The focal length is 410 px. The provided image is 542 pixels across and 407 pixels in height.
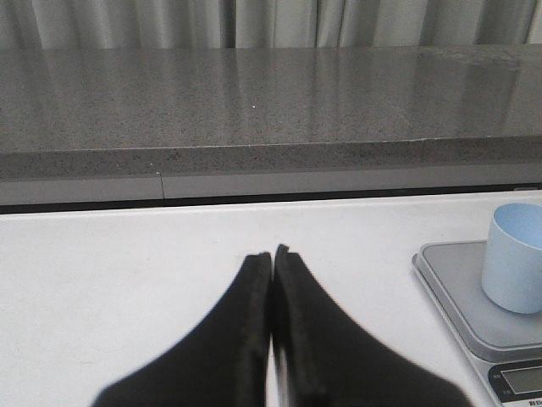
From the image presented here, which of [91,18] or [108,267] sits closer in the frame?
[108,267]

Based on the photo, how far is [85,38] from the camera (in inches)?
43.57

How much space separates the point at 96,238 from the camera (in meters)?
0.54

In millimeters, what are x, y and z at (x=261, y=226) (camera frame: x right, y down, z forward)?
(-14, 57, 566)

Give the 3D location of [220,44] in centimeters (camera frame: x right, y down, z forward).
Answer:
(-13.5, -37.1, 110.4)

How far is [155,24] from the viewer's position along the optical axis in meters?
1.08

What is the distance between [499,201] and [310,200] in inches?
11.09

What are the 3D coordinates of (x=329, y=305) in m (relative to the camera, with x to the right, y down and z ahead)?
(0.012, 0.026, 0.088)

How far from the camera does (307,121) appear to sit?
0.65m

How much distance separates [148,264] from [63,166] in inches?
7.45

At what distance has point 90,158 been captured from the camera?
1.839 feet

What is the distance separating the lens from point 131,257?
50.9 centimetres

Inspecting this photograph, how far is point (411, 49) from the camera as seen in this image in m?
1.10

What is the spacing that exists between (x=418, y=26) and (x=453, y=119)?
0.60m

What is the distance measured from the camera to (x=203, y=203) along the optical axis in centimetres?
61.5

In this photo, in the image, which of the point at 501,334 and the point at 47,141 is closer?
the point at 501,334

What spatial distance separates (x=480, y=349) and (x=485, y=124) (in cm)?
38.8

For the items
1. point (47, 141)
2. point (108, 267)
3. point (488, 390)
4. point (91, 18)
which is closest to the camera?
point (488, 390)

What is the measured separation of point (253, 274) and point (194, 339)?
35mm

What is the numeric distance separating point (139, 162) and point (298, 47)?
2.261 feet

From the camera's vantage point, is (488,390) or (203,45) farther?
(203,45)

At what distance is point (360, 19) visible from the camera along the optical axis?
44.60 inches

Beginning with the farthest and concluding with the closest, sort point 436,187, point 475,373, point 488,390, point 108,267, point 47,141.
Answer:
point 436,187
point 47,141
point 108,267
point 475,373
point 488,390
